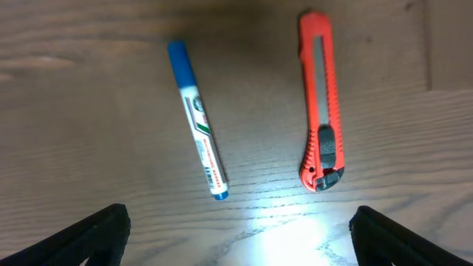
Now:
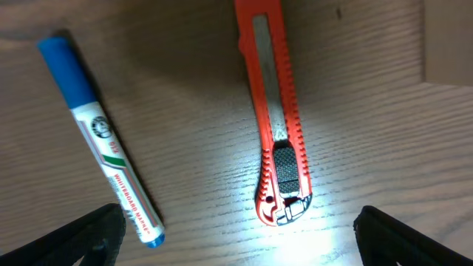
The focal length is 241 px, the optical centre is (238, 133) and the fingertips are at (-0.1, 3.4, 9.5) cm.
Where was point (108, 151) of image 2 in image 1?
[201, 121]
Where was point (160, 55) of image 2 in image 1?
[242, 58]
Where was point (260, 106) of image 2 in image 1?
[311, 97]
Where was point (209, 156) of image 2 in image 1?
[268, 133]
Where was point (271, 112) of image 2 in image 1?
[319, 103]
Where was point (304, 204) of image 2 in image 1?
[337, 175]
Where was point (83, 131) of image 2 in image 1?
[186, 105]
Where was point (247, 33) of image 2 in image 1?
[309, 47]
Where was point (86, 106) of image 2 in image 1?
[190, 87]
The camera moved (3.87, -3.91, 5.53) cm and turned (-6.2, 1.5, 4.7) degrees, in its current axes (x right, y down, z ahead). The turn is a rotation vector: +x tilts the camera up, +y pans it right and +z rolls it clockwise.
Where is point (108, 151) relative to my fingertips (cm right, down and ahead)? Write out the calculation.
Same point in image 1: (201, 121)
Lens distortion: small
Without the rotation = (201, 121) rotated by (6.2, -1.5, -4.7) degrees = (192, 98)
Disparity in x = 192 − 108 = 84 px
Pixels from centre = 192 − 238 = -46 px
Depth = (focal length × move right − pixels from centre × move ahead) / disparity = (241 × 3.87 − (-46) × 5.53) / 84 = (932.67 − (-254.38)) / 84 = 1187.05 / 84 = 14.1 cm
Right of the camera = (x − centre x) × depth / focal length = (108 − 238) × 14.1 / 241 = -7.6 cm
Down from the camera = (y − centre y) × depth / focal length = (151 − 133) × 14.1 / 241 = 1.1 cm
From the fingertips = (right, down, depth) − fingertips = (-7.6, 1.1, 14.1) − (-0.1, 3.4, 9.5) = (-7.5, -2.3, 4.6) cm
Between the fingers? no
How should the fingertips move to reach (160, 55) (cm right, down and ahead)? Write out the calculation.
Same point in image 1: (242, 58)
Lens distortion: small
Without the rotation = (242, 58) rotated by (6.2, -1.5, -4.7) degrees = (228, 28)
Disparity in x = 228 − 160 = 68 px
Pixels from centre = 228 − 238 = -10 px
Depth = (focal length × move right − pixels from centre × move ahead) / disparity = (241 × 3.87 − (-10) × 5.53) / 68 = (932.67 − (-55.3)) / 68 = 987.97 / 68 = 14.5 cm
Right of the camera = (x − centre x) × depth / focal length = (160 − 238) × 14.5 / 241 = -4.7 cm
Down from the camera = (y − centre y) × depth / focal length = (55 − 133) × 14.5 / 241 = -4.7 cm
From the fingertips = (right, down, depth) − fingertips = (-4.7, -4.7, 14.5) − (-0.1, 3.4, 9.5) = (-4.6, -8.1, 5.0) cm
Between the fingers? no
